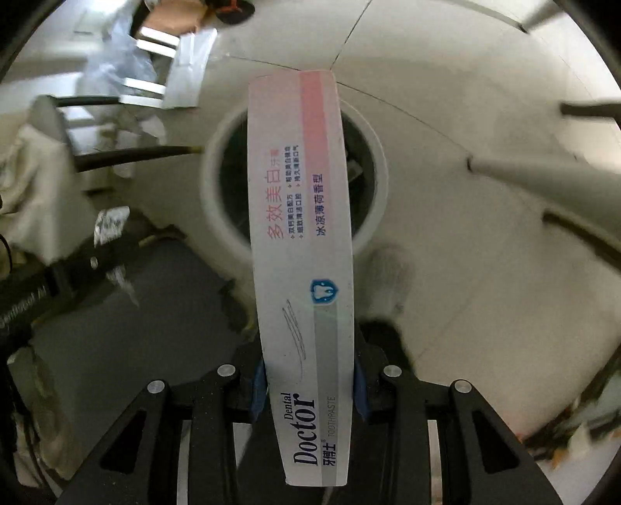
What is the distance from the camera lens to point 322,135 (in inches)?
2.82

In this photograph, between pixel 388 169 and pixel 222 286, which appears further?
pixel 222 286

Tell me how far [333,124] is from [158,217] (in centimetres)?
75.0

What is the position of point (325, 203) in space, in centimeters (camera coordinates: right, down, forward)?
(0.6, -2.0, 7.5)

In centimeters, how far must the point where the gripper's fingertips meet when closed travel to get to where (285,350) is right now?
4.6

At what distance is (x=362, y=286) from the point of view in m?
0.553

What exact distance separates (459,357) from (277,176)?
73.5 cm

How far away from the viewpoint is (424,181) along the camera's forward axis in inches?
16.96

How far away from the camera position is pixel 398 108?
1.262 ft

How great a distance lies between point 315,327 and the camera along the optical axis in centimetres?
8.2

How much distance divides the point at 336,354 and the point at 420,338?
593 mm

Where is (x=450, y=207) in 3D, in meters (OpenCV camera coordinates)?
(0.305, -0.122, 0.434)

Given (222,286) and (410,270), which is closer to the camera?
(410,270)

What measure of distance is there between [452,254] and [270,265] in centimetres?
51.7

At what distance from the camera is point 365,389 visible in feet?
0.240

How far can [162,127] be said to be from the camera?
51.7 centimetres

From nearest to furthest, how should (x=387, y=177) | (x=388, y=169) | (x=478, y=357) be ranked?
(x=387, y=177) < (x=388, y=169) < (x=478, y=357)

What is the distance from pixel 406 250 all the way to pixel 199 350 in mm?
532

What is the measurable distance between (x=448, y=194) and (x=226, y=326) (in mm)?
626

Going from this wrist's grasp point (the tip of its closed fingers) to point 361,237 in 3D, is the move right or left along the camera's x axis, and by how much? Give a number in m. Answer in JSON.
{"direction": "right", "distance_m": 0.056}

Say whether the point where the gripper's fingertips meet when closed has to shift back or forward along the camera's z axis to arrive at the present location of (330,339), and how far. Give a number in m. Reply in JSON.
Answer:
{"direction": "back", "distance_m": 0.047}

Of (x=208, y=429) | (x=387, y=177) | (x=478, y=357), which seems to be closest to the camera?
(x=208, y=429)

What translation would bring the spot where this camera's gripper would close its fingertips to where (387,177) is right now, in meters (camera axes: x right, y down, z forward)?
(0.082, -0.127, 0.099)

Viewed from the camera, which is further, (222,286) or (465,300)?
(222,286)

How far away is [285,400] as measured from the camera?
0.088 meters

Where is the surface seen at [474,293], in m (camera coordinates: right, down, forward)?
(0.412, 0.070, 0.487)

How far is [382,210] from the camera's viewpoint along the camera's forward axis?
0.775 ft
